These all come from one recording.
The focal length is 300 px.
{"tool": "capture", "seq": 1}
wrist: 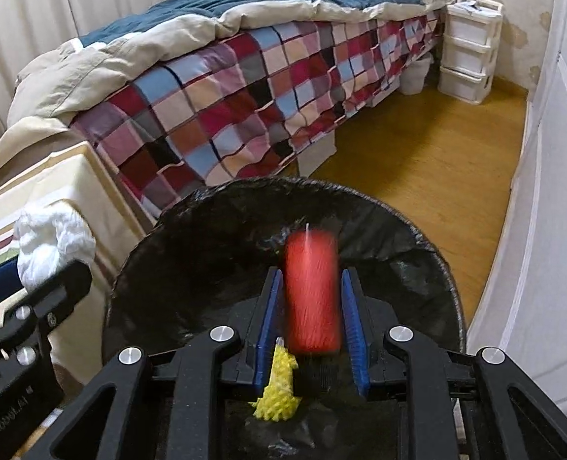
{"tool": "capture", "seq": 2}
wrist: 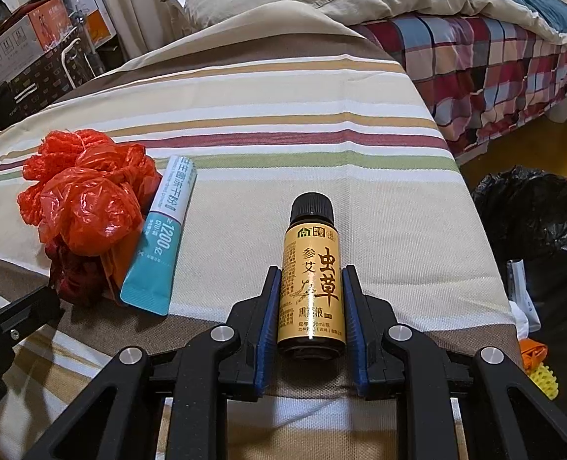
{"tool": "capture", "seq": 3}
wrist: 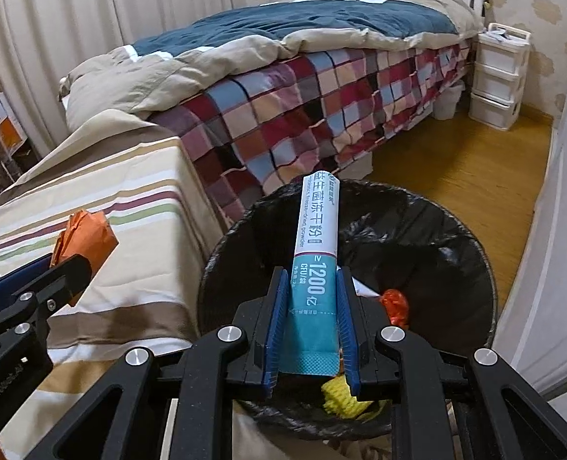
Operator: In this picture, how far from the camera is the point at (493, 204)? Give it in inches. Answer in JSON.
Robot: {"result_in": 38.9}
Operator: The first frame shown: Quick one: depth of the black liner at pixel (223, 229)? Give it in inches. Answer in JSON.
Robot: {"result_in": 11.5}
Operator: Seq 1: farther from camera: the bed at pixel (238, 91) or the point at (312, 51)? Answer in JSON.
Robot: {"result": "point at (312, 51)"}
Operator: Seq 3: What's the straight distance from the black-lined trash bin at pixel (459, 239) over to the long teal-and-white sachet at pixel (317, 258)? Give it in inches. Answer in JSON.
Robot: {"result_in": 8.4}
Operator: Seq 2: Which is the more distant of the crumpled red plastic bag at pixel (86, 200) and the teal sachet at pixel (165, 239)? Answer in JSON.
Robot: {"result": "teal sachet"}
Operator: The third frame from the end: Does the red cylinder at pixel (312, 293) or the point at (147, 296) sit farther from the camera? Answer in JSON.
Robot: {"result": "point at (147, 296)"}
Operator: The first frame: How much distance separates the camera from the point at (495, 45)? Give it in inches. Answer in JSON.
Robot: {"result_in": 42.2}
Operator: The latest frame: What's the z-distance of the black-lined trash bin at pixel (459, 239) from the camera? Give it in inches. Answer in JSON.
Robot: {"result_in": 10.4}
